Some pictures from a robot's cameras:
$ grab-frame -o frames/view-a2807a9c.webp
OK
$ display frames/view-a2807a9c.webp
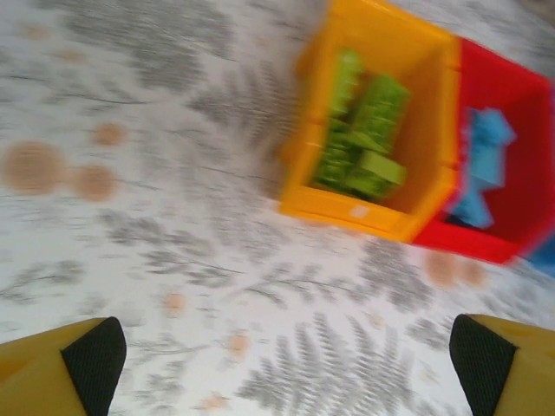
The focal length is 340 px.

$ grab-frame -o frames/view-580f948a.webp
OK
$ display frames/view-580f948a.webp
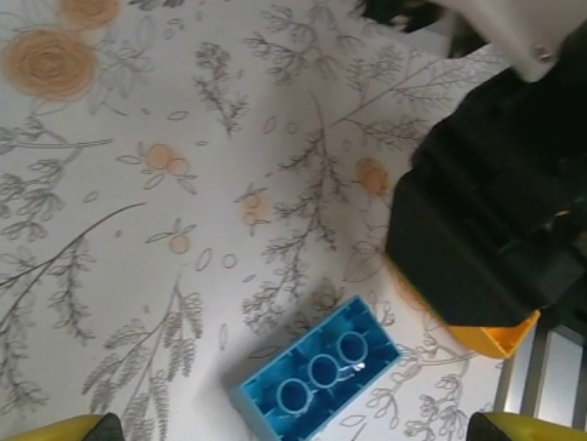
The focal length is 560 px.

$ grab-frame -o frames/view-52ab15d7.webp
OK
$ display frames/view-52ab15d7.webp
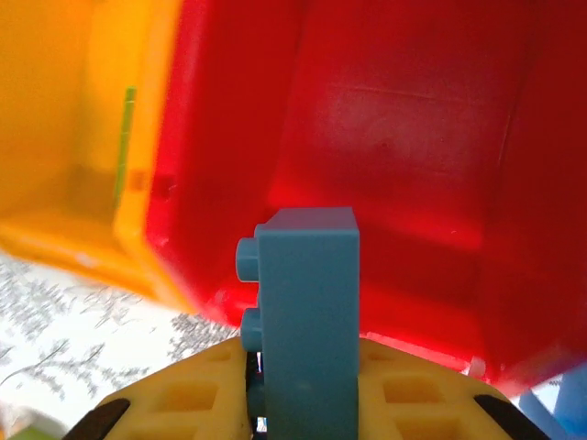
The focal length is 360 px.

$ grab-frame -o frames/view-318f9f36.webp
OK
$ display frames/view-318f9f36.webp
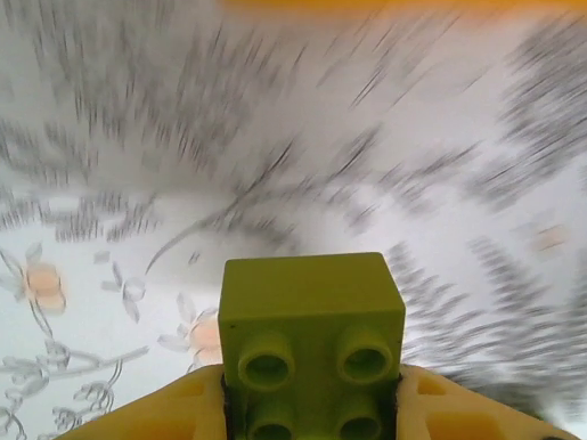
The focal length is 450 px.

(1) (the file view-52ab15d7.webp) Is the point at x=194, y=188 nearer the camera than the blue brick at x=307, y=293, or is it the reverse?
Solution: blue brick at x=307, y=293
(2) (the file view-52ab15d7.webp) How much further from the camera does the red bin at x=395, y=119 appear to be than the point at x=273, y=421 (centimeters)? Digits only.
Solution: 8.7
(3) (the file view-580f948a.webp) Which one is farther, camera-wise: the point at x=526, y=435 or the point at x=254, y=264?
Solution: point at x=254, y=264
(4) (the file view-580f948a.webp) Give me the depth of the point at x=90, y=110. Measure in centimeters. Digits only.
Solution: 24.8
